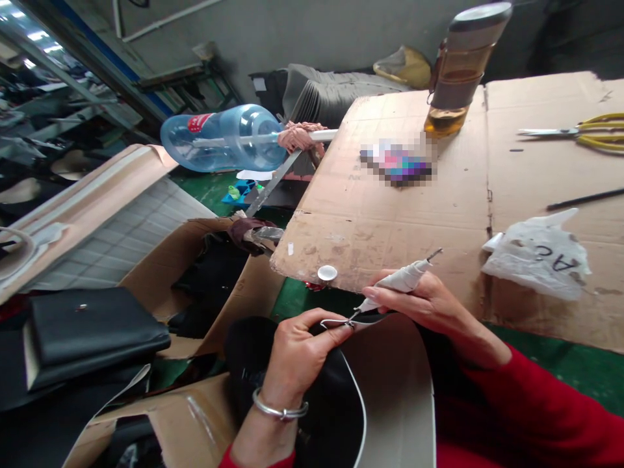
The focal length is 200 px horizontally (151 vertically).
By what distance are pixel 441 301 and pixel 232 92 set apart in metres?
2.30

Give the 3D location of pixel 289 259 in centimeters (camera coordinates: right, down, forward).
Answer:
(-4.1, 6.1, 37.3)

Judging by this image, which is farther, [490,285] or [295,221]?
[295,221]

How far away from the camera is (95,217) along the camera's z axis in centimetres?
83.2

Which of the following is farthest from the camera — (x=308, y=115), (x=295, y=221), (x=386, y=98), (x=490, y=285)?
(x=308, y=115)

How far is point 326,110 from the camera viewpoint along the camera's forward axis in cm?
78.5

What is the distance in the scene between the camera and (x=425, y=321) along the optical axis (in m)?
0.21

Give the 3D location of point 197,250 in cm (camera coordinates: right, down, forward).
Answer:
(-58.7, 11.5, 107.6)

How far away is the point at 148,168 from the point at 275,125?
746mm

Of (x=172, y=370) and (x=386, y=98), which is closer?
(x=386, y=98)

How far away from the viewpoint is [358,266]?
32.9 cm

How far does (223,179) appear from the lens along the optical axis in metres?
1.84

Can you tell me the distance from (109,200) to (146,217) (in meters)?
0.15

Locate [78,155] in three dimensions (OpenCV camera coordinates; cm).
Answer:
(-141.3, -62.9, 128.3)

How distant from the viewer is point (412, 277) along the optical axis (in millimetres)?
208

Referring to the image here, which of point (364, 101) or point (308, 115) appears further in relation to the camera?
point (308, 115)

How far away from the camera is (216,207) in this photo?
166.1cm

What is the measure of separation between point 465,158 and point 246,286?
30.52 inches

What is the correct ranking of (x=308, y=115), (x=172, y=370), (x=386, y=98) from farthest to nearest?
(x=172, y=370) > (x=308, y=115) > (x=386, y=98)

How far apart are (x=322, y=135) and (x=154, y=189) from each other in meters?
0.84

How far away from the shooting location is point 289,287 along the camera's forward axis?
3.388ft

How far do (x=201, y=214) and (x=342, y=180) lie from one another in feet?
3.40

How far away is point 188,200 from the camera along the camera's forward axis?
1.14m
